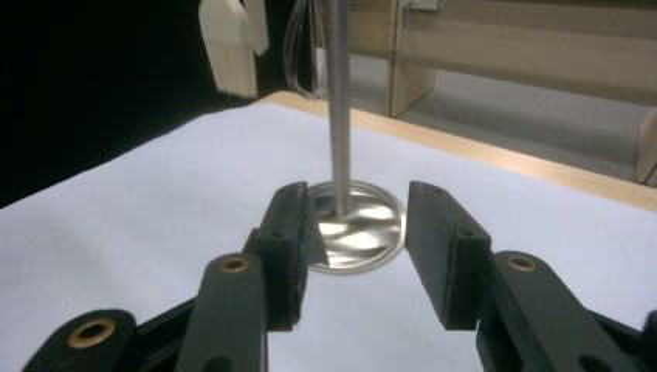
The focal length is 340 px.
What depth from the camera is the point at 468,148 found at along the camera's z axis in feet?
1.71

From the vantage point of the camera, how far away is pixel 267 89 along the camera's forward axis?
0.69 meters

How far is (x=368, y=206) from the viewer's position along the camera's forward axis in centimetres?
38.7

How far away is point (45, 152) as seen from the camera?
45.6 centimetres

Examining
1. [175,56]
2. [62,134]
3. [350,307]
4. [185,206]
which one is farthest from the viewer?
[175,56]

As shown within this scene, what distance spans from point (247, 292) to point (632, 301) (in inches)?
14.49

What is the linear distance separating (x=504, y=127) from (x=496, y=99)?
357 mm

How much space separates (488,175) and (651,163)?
1.42 meters

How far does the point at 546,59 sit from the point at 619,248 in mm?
1304

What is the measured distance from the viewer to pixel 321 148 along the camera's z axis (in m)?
0.50

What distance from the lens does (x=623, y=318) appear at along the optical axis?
0.28 metres

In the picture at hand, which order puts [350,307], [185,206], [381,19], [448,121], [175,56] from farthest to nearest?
1. [448,121]
2. [381,19]
3. [175,56]
4. [185,206]
5. [350,307]

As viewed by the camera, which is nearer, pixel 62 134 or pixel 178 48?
pixel 62 134

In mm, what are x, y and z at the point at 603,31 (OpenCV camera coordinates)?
(992, -556, 1197)

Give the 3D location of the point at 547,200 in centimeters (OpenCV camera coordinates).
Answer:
(26.1, 1.6, 39.5)

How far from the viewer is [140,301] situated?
30.9cm

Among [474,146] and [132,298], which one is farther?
[474,146]

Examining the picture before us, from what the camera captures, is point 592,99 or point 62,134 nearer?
point 62,134

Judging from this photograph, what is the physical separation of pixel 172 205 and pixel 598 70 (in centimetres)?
155.8

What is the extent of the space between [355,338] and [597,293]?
0.22 meters

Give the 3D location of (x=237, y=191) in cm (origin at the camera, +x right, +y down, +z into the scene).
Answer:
(-11.4, 0.6, 43.1)

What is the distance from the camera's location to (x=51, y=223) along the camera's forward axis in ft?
1.30

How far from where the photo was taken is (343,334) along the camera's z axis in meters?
0.28
